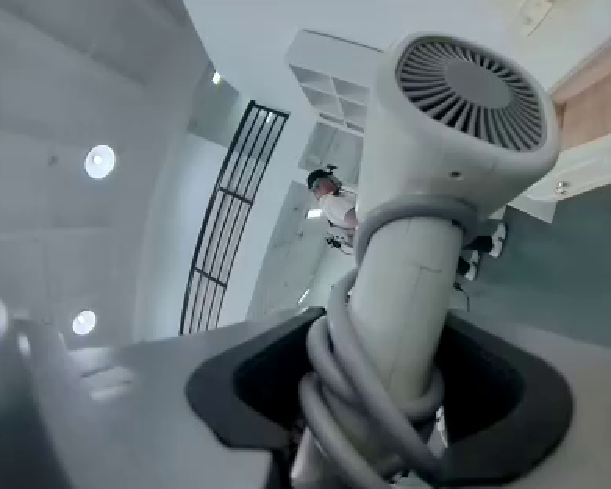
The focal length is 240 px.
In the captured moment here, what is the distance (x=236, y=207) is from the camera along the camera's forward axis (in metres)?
3.537

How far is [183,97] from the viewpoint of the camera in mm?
3603

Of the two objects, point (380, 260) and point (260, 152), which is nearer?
point (380, 260)

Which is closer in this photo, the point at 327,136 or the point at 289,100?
the point at 289,100

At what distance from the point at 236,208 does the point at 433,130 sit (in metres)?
3.671

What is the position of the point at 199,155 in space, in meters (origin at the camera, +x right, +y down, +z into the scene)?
(-1.866, -1.418, 3.868)

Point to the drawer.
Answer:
[594,100]

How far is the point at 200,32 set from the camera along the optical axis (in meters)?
1.637

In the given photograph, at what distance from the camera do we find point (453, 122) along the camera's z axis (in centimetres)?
5.6

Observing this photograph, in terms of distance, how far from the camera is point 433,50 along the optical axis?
0.059m

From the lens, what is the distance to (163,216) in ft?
13.563

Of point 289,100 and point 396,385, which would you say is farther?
point 289,100

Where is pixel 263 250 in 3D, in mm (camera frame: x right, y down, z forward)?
(-576, 90, 3366)

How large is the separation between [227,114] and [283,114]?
127.2cm

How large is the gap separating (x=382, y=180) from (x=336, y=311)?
0.172ft

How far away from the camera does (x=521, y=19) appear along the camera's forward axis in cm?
28.2

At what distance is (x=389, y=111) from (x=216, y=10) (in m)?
2.084

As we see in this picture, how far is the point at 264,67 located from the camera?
1931mm
